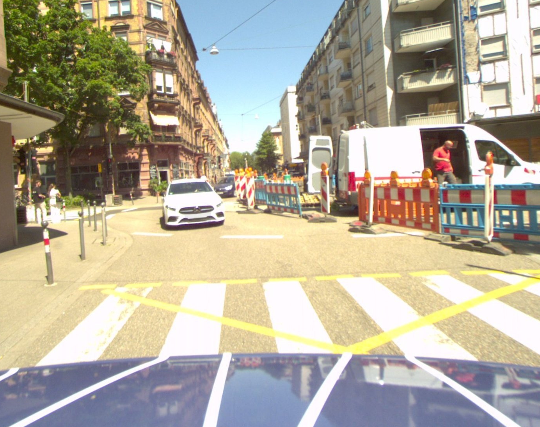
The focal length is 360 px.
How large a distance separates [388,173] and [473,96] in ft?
52.5

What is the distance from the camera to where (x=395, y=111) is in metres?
24.5

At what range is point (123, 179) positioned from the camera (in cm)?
2870

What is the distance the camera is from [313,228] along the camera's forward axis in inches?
389

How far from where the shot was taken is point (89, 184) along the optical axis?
28474 mm

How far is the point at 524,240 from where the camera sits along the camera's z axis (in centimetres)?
800

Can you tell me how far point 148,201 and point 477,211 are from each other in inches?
873

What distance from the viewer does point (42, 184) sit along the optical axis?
28.4m

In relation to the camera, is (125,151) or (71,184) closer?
(71,184)

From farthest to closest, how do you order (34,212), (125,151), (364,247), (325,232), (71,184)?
(125,151)
(71,184)
(34,212)
(325,232)
(364,247)

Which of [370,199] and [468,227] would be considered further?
[468,227]

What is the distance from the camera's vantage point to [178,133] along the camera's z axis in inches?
1193

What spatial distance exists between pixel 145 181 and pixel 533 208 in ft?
88.4

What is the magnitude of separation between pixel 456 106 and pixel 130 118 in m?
21.0

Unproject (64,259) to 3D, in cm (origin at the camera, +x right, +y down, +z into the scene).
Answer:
(-440, 98, 724)

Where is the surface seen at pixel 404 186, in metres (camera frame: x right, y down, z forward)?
(3.52, -0.77, 10.03)

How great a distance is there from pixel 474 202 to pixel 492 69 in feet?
63.1

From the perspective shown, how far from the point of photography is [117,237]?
10166 millimetres

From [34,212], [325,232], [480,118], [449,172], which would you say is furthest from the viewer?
[480,118]

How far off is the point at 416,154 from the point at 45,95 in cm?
1577

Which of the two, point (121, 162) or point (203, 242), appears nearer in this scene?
point (203, 242)

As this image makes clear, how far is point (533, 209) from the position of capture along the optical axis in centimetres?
620

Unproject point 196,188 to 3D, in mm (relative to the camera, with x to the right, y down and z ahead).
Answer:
(-2561, -856, 11844)
